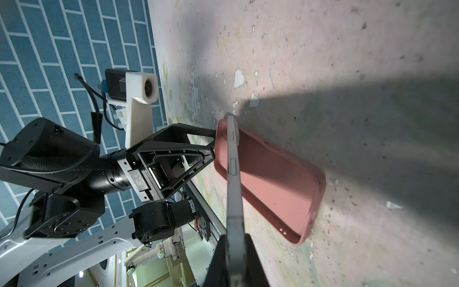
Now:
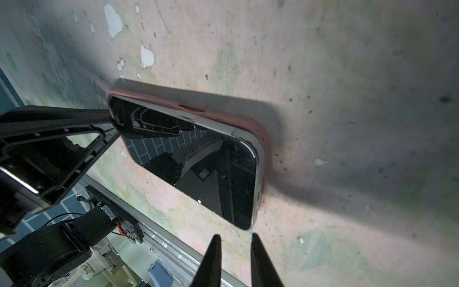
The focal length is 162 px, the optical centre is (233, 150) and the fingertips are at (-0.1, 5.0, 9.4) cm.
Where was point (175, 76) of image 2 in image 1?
[271, 115]
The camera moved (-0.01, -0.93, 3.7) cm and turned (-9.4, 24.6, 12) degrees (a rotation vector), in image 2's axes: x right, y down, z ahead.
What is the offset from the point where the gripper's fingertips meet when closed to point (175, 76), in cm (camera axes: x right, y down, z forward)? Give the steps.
Same point in image 1: (271, 115)
Lens distortion: small
Corrected for the turn = (271, 115) rotated by (9.4, -24.6, -12) degrees = (189, 85)
Shift in x = 189 - 175 = 14 px
Pixels from centre = 189 - 233 = -44 px
Depth = (focal length × move right - pixels from centre × move ahead) / shift = (162 × (-0.01) - (-44) × 3.7) / 14 = (-1.62 - (-162.8)) / 14 = 161.18 / 14 = 11.5 cm
Right of the camera ≈ -4.1 cm
Down from the camera ≈ -4.9 cm
From the fingertips = (right, down, depth) - fingertips = (-4.1, -4.9, 11.5) - (-0.1, 5.0, 9.4) = (-4.0, -9.9, 2.1) cm
If I closed now, would that point be between the fingertips? no
